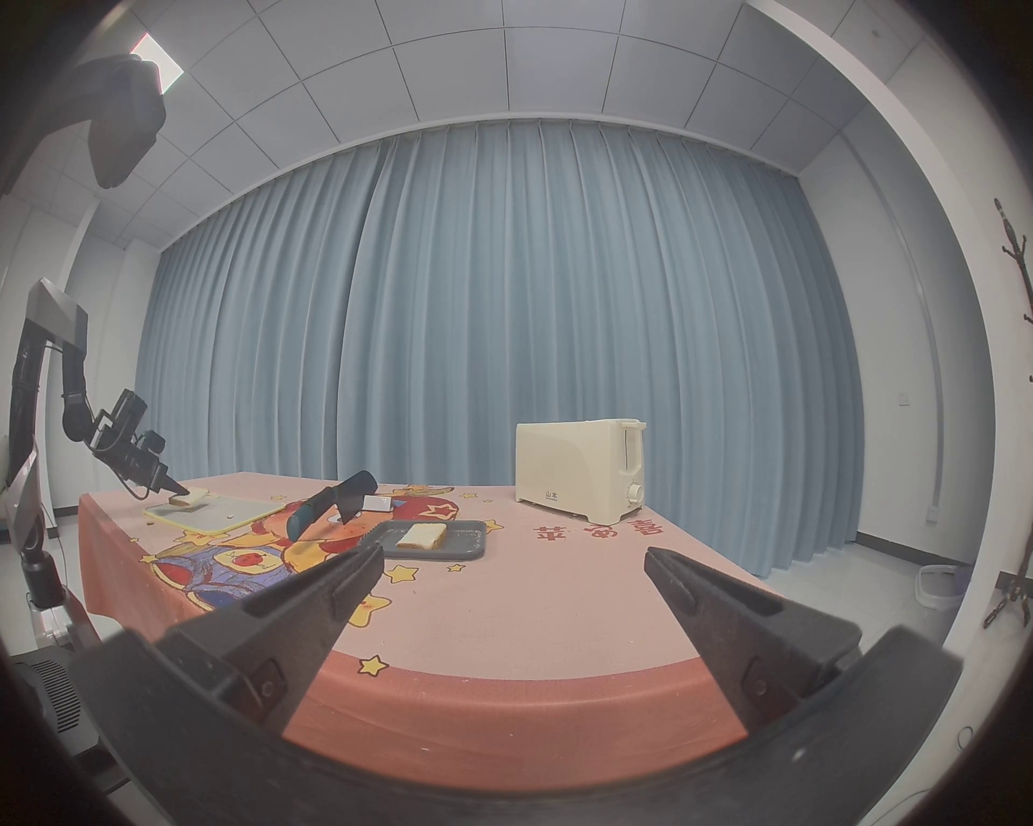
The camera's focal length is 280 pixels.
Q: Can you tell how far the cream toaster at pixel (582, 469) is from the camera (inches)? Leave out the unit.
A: 16.5
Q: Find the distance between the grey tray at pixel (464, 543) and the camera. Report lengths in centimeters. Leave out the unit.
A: 33.1
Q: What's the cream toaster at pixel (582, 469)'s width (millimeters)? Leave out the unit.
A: 146
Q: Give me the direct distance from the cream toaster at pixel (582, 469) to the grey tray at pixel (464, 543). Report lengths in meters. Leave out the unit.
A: 0.204
